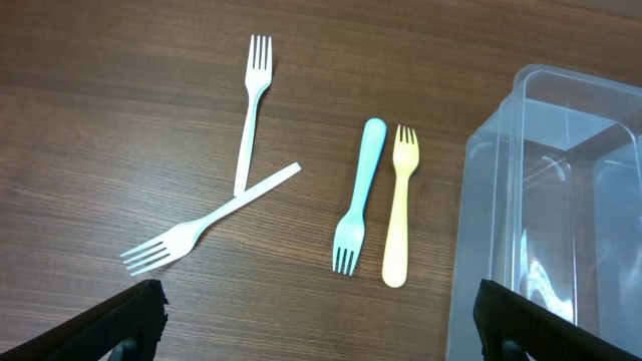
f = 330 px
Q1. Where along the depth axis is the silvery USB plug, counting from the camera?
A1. Not in frame.

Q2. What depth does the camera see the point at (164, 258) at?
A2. Approx. 277mm.

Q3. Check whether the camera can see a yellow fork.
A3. Yes.

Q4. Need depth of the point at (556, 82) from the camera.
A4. Approx. 257mm.

